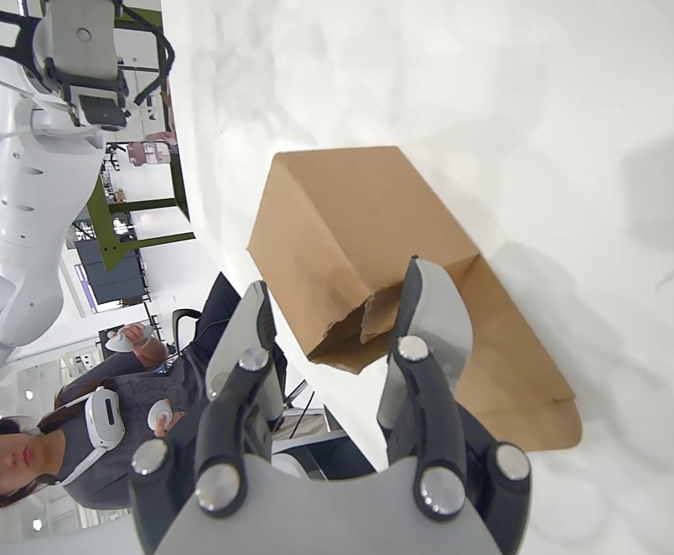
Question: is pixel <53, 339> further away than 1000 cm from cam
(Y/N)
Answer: N

